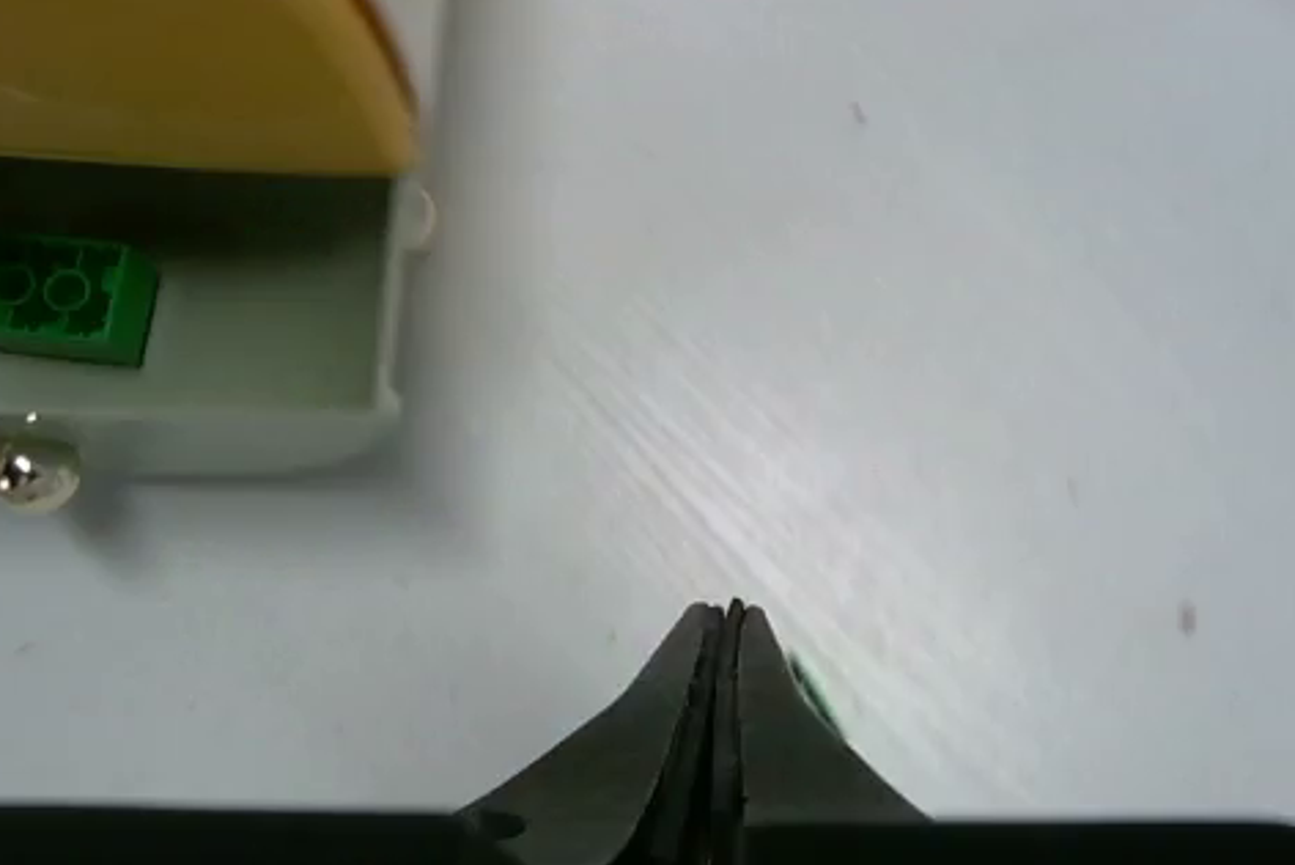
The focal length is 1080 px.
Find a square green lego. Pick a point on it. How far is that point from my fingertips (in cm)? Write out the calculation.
Where the fingertips would meet: at (726, 633), depth ≈ 14.9 cm
Square green lego: at (61, 297), depth ≈ 32.7 cm
Ahead = object depth - fingertip depth = 32.7 - 14.9 = 17.8 cm
Right of the fingertips ≈ -21.2 cm
Down from the fingertips ≈ -8.3 cm
Total distance = √(ahead² + right² + down²) = √(17.8² + (-21.2)² + (-8.3)²) = 28.9 cm
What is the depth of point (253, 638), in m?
0.346
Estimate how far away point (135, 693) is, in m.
0.342
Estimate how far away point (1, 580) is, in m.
0.348
